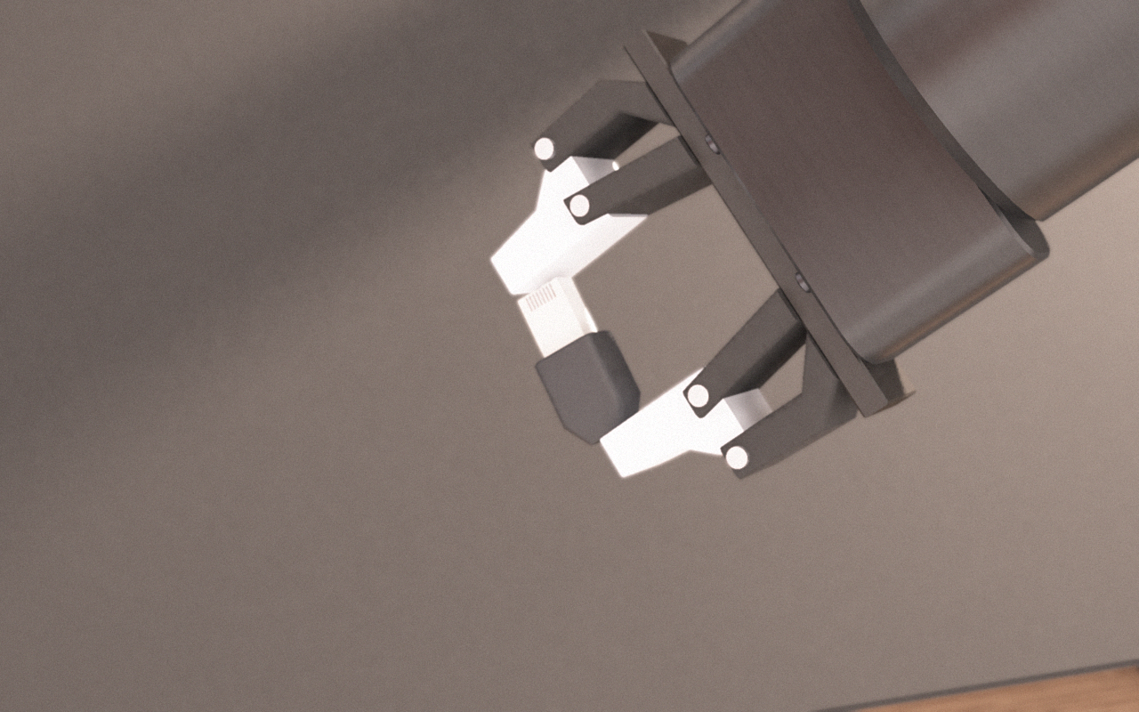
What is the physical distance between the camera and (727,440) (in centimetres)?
29.3

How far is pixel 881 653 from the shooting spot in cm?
47.7

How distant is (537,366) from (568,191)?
40 millimetres

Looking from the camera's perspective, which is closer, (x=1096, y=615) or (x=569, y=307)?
(x=569, y=307)

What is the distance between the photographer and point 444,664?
18.73 inches

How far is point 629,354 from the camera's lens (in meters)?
0.507

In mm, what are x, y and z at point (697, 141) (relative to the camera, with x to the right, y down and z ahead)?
(26, -44, 289)

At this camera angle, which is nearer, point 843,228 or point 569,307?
point 843,228

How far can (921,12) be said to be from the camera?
24.6 cm

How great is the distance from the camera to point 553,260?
0.309 meters

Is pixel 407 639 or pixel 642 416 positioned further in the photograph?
pixel 407 639

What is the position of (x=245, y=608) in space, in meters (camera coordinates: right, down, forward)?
(-0.111, 0.086, 0.481)

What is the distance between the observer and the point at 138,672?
475mm

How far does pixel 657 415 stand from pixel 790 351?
32mm

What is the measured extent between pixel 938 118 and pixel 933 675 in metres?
0.279

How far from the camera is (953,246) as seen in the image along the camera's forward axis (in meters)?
0.263

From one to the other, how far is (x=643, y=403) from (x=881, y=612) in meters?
0.109
